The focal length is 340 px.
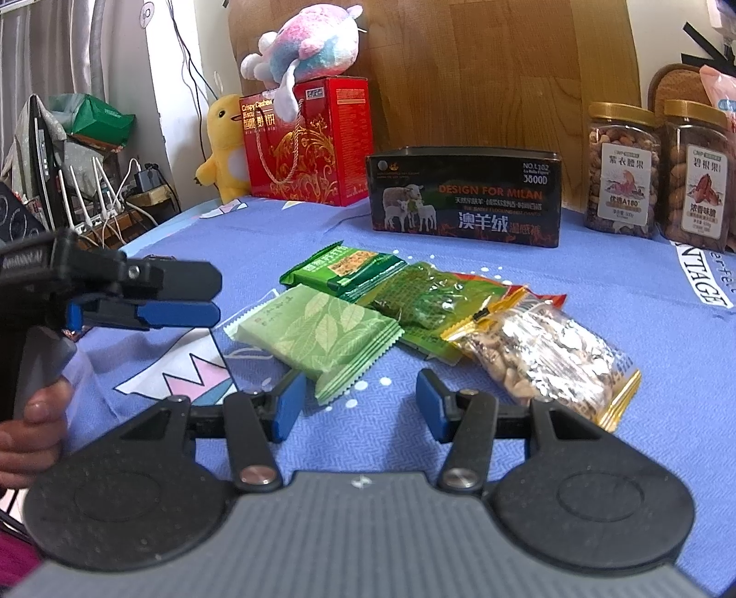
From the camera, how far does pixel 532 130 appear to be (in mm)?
392

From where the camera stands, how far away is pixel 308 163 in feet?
1.568

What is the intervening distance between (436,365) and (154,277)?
0.141 meters

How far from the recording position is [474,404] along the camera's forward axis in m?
0.087

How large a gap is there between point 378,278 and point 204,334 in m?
0.133

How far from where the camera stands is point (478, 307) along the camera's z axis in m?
0.186

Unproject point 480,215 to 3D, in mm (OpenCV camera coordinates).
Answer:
(114, -77, 306)

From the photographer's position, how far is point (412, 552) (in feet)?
0.129

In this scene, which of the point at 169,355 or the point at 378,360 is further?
the point at 169,355

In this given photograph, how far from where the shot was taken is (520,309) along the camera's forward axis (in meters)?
0.163

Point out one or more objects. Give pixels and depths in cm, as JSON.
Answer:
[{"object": "dark green pea packet", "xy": [421, 299], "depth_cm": 20.6}, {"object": "black tin box", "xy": [465, 203], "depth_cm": 30.8}, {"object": "pale green leaf-print packet", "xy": [322, 334], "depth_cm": 17.9}, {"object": "green cracker packet", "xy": [345, 272], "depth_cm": 24.7}, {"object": "red gift box", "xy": [313, 143], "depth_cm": 45.6}]

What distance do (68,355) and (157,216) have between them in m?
0.671

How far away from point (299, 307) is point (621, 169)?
1.173ft

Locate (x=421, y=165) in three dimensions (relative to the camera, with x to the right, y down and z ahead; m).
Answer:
(0.059, -0.126, 0.313)

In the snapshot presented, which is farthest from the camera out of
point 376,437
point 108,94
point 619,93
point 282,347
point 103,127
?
point 108,94

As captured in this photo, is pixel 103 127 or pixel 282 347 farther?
pixel 103 127

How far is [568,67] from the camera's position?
31.1 centimetres

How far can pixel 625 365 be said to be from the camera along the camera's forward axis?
0.124m
